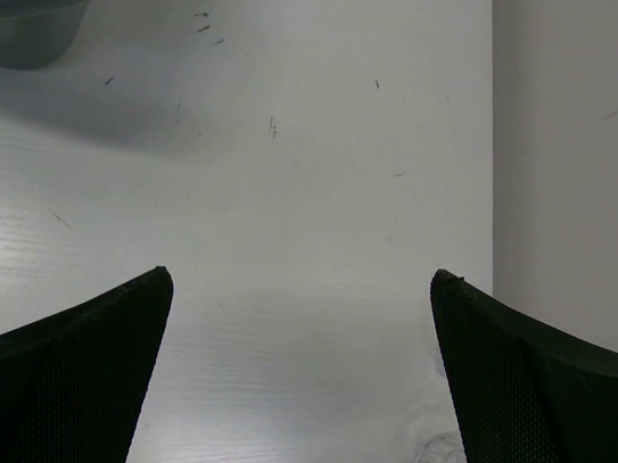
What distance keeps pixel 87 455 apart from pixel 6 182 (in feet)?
0.749

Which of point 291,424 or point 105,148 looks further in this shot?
point 291,424

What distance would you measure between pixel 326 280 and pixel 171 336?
0.119 m

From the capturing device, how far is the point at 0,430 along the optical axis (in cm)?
7.1

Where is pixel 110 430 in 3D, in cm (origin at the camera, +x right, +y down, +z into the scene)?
(-4.8, 4.8, 10.8)

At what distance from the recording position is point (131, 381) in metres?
0.120

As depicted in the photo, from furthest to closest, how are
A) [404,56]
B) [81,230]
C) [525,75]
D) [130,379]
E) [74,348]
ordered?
[525,75]
[404,56]
[81,230]
[130,379]
[74,348]

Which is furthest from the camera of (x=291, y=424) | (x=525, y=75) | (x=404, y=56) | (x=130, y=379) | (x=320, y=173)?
(x=525, y=75)

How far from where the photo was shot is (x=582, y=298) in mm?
370

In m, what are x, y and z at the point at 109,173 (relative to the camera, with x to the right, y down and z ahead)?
(-0.129, -0.038, 0.291)

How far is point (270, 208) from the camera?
334mm

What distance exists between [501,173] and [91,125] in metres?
0.364

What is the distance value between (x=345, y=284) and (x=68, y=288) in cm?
19.2

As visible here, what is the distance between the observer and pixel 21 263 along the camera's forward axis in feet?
0.872

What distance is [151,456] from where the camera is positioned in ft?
0.932

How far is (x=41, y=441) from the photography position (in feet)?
0.269

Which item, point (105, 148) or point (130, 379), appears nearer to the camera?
point (130, 379)

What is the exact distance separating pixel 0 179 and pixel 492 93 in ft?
1.394

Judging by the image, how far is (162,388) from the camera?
291 millimetres

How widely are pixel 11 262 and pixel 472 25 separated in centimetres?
45.0

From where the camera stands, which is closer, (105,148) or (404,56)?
(105,148)

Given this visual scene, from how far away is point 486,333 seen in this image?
10.0 centimetres

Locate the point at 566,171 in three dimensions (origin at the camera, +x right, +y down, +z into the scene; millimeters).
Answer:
(232, -54, 395)
